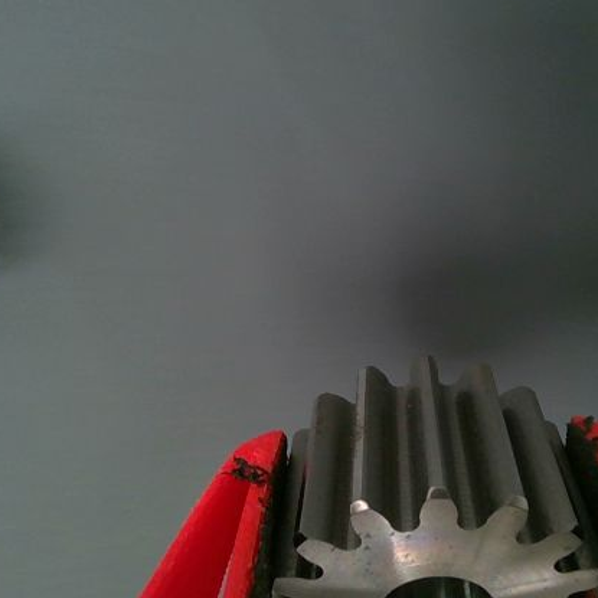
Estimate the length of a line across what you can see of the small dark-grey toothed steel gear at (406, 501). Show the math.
Real size ≈ 4.5 cm
Opposite edges: (283, 501), (581, 501)
Apparent size = 581 − 283 = 298 px
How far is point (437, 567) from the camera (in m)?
0.077
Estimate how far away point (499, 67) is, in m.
0.138
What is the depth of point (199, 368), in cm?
16.4
